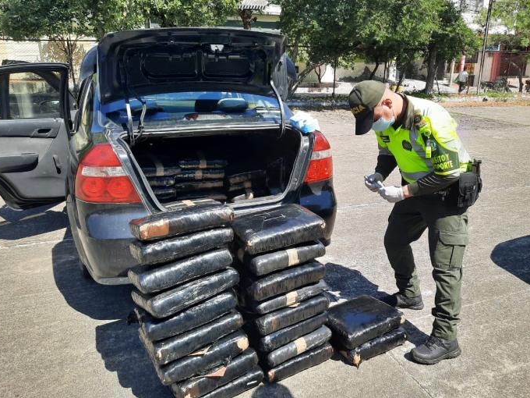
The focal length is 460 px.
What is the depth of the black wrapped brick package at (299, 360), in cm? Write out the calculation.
Endpoints: (266, 378), (333, 348)
Physical size ≈ 43.6 cm
Size in the image = √((333 − 266)² + (378 − 348)²) = 73 px
Depth = focal length × physical size ÷ size in the image = 460 × 43.6 ÷ 73 = 274.7 cm
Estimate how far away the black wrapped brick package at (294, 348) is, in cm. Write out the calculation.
Endpoints: (267, 363), (330, 330)
Physical size ≈ 41.8 cm
Size in the image = √((330 − 267)² + (363 − 330)²) = 71 px
Depth = focal length × physical size ÷ size in the image = 460 × 41.8 ÷ 71 = 270.8 cm
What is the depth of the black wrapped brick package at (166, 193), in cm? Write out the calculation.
Endpoints: (154, 193), (176, 192)
Physical size ≈ 17.9 cm
Size in the image = √((176 − 154)² + (193 − 192)²) = 22 px
Depth = focal length × physical size ÷ size in the image = 460 × 17.9 ÷ 22 = 374.3 cm
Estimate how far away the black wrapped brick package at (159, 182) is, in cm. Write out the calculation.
Endpoints: (148, 181), (174, 181)
Physical size ≈ 21.6 cm
Size in the image = 174 − 148 = 26 px
Depth = focal length × physical size ÷ size in the image = 460 × 21.6 ÷ 26 = 382.2 cm
